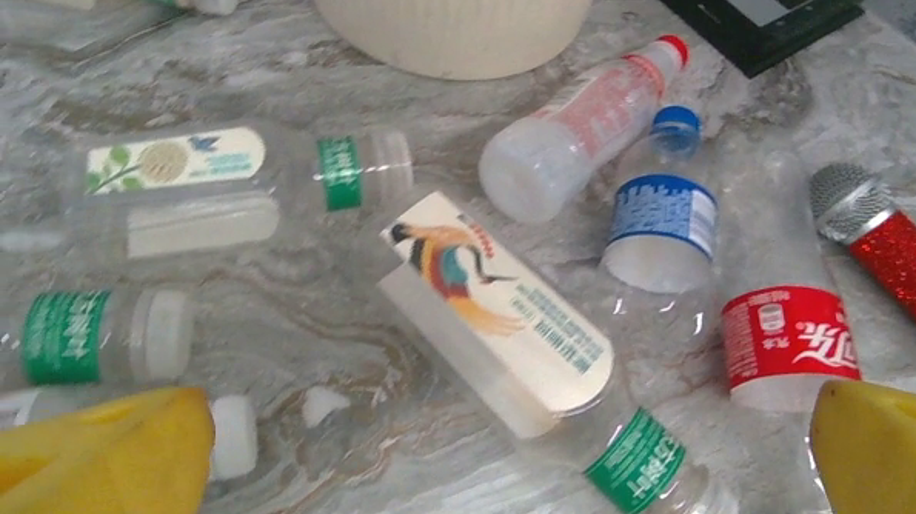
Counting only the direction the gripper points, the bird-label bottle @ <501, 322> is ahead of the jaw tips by 14.3 centimeters.
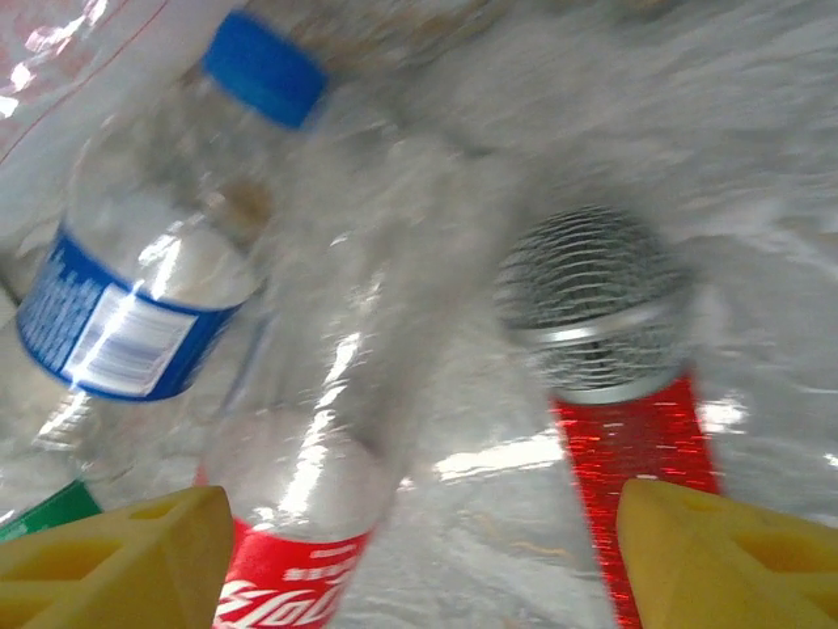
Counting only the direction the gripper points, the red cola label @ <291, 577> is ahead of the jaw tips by 3.2 centimeters.
